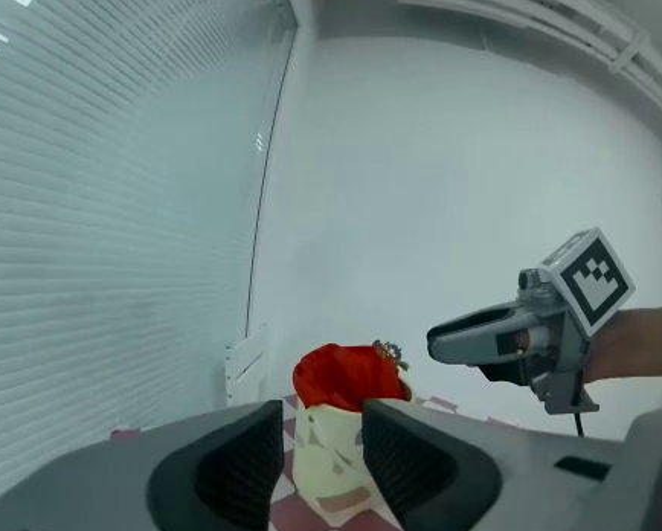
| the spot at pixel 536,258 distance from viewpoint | 0.941 meters. |
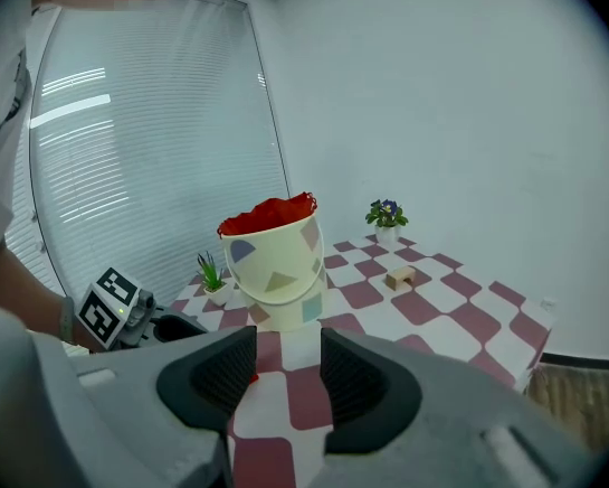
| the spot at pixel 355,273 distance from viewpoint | 0.432 meters. |
